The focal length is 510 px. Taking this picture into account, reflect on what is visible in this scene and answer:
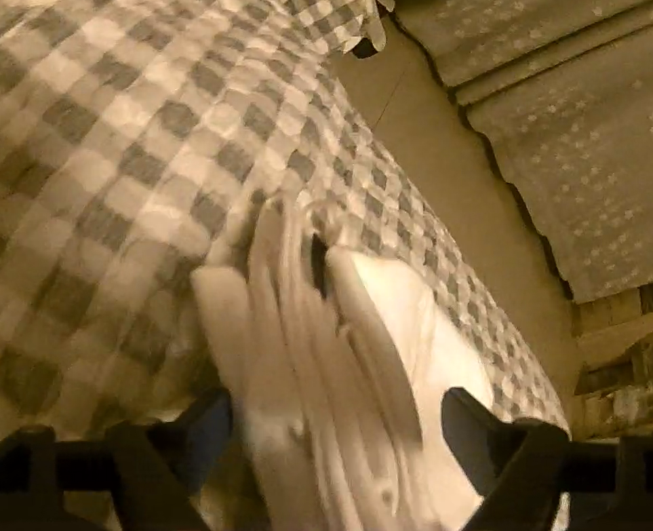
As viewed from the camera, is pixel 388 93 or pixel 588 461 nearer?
pixel 588 461

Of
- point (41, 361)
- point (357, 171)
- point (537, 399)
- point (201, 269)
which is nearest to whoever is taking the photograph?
point (41, 361)

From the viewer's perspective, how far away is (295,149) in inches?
10.23

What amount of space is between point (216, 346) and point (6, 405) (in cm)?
7.1

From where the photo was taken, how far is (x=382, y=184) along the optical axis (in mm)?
344

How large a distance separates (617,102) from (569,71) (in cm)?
23.4

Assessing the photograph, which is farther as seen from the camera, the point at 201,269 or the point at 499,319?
the point at 499,319

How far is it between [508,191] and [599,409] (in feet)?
3.212

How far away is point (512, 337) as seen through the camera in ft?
1.484

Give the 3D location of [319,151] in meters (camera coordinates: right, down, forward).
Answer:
(-0.004, -0.064, 0.282)

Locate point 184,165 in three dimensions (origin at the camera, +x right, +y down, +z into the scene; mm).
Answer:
(-57, -41, 198)

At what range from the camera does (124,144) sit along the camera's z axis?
7.03 inches

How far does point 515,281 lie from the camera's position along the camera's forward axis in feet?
5.720

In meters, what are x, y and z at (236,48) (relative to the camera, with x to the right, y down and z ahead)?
(-0.050, -0.121, 0.263)

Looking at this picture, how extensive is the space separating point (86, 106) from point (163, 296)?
7.8 cm

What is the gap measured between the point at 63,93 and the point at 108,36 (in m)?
0.038

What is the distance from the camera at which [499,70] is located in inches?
64.55

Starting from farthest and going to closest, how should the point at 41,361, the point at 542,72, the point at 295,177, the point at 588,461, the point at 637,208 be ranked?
the point at 637,208 > the point at 542,72 > the point at 295,177 > the point at 41,361 > the point at 588,461

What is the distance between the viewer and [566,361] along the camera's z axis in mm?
1978

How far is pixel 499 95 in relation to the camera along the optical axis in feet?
5.553

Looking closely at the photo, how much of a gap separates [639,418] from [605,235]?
781 millimetres

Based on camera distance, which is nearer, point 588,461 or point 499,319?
point 588,461

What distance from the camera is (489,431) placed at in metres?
0.105
